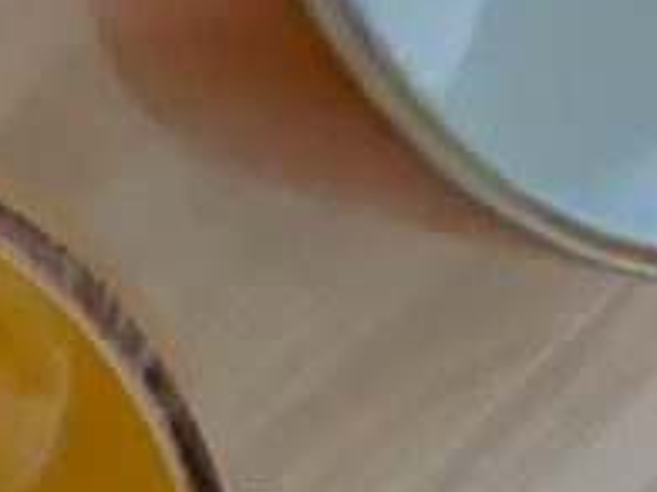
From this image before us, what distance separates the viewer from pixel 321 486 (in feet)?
0.78

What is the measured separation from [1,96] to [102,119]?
0.02 meters

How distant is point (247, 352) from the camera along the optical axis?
0.751 feet

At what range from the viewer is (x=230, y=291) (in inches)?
8.93

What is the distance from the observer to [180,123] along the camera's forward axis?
22.1 cm

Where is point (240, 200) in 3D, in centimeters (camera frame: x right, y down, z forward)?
(-1.9, -0.9, 22.6)

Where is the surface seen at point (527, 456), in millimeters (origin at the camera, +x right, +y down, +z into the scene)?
(51, 56, 304)

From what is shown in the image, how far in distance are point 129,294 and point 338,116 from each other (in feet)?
0.19

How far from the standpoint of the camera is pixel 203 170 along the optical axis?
223 millimetres

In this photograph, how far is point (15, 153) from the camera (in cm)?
20.9

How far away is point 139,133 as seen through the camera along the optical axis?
218 mm

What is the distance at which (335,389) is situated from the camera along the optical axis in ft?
0.78

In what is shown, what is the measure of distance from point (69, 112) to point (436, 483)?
0.470 ft

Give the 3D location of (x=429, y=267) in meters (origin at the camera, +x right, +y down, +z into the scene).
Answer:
(0.020, 0.005, 0.245)

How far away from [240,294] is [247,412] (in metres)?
0.03

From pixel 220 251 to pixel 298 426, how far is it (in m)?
0.04

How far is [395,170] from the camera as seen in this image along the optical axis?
0.24 m
